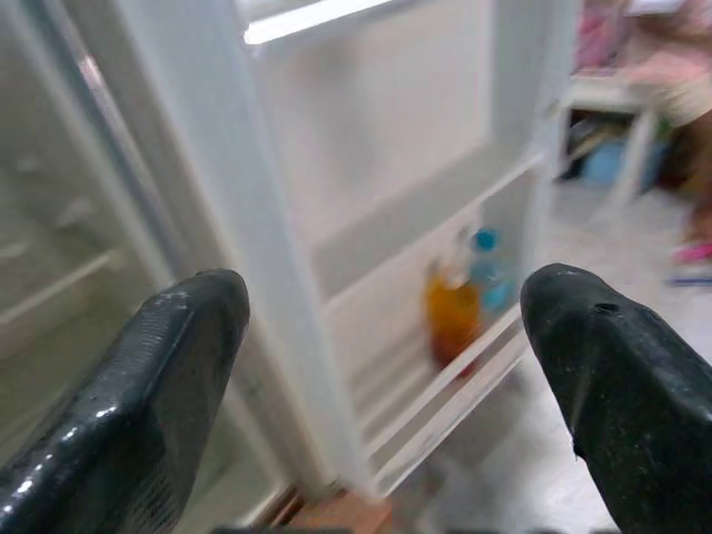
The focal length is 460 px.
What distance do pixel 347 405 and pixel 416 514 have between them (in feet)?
1.634

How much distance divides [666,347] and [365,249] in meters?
0.341

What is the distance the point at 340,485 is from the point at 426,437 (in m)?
0.151

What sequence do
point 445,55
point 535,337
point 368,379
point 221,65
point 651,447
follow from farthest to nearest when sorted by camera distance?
1. point 368,379
2. point 445,55
3. point 221,65
4. point 535,337
5. point 651,447

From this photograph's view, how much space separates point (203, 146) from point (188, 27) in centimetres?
6.7

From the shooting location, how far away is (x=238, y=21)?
22.0 centimetres

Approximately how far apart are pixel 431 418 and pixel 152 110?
0.459 meters

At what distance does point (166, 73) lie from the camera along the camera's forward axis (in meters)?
0.248

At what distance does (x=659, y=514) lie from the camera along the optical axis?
2.47 inches

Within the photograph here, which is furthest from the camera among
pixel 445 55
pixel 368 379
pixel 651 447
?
pixel 368 379

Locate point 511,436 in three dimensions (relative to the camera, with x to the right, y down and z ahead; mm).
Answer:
(300, 333, 883)

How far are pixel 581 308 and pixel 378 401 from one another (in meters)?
0.543

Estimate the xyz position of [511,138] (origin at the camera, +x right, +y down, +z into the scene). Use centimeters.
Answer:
(17.1, -14.5, 50.6)

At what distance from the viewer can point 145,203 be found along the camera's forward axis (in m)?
0.315

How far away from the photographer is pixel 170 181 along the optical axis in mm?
312

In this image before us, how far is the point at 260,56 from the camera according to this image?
24.0cm

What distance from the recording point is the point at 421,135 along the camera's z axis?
1.436ft

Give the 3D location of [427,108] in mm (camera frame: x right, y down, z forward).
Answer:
(66, -151, 429)

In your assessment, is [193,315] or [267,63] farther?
[267,63]

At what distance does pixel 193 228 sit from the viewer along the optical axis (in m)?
0.335

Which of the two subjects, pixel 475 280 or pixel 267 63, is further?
pixel 475 280

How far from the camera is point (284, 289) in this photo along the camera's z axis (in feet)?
1.083

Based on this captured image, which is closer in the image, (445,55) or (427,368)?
(445,55)
